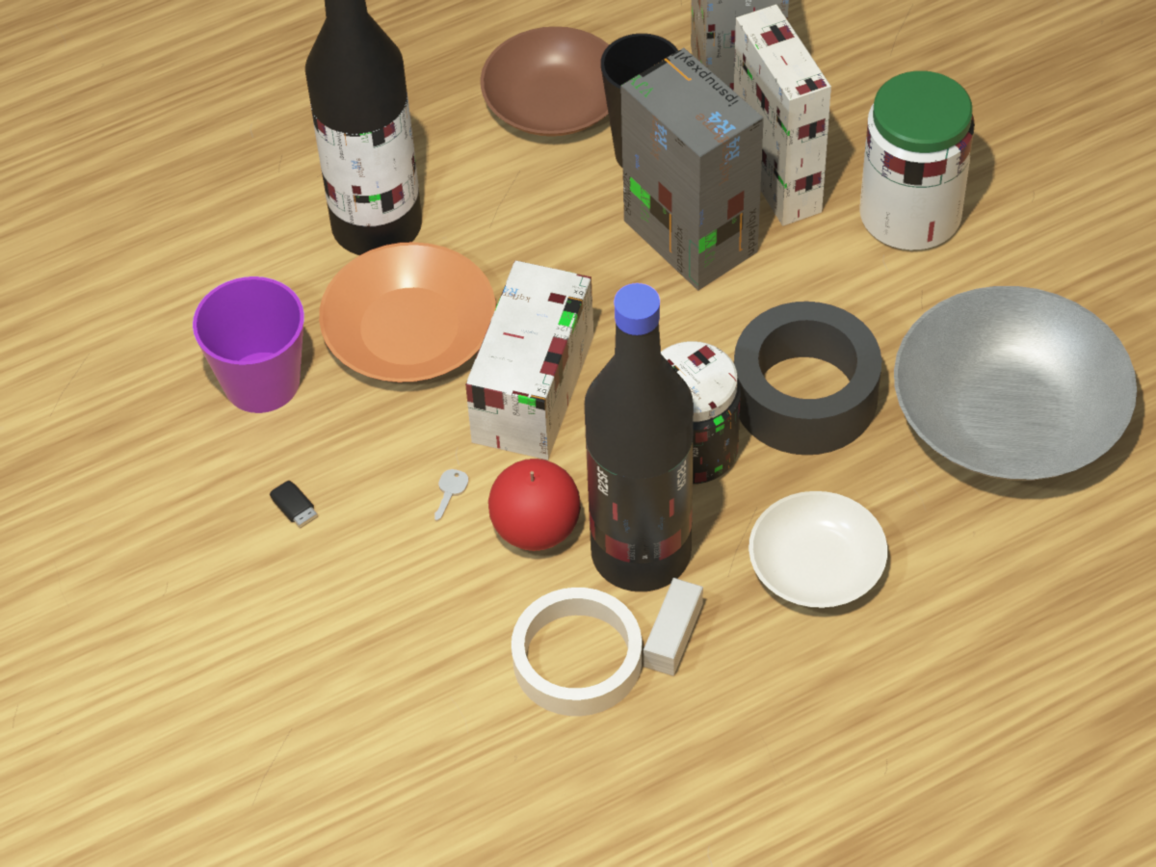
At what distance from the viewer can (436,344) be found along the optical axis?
2.053 m

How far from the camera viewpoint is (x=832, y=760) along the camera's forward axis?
1.832 meters

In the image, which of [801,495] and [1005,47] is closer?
[801,495]

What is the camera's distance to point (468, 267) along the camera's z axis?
6.806 feet

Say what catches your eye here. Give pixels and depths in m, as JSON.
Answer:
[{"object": "bowl", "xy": [1014, 382], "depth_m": 2.014}, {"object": "block", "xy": [673, 626], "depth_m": 1.868}]

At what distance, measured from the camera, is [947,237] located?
209.5cm

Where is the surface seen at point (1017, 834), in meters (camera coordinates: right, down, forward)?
(0.306, 0.279, 1.794)

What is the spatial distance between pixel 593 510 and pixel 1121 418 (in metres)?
0.415

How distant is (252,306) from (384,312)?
4.47 inches

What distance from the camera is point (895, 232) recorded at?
2080 mm

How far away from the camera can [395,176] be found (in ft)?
6.705

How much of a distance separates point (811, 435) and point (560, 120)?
398mm

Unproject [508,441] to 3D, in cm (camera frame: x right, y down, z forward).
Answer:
(-5.4, 0.6, 198.4)

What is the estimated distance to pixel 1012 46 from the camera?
7.308ft

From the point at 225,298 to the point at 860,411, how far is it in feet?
1.637

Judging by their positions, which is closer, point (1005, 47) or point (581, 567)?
point (581, 567)

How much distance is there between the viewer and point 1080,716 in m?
1.847

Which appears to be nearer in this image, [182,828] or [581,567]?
[182,828]
